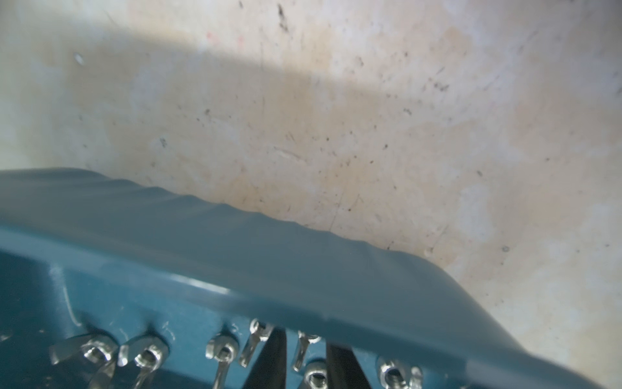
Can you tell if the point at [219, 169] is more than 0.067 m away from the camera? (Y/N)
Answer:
Y.
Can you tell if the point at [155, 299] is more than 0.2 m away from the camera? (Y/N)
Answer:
N.
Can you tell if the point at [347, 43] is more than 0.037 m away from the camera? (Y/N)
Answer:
Y.
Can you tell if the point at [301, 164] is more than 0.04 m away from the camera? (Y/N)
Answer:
Y.
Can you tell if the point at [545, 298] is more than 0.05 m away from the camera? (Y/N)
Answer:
Y.
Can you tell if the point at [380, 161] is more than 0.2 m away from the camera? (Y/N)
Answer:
N.
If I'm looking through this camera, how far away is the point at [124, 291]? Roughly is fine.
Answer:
0.12 m.
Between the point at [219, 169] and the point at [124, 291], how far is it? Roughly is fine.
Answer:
0.09 m.
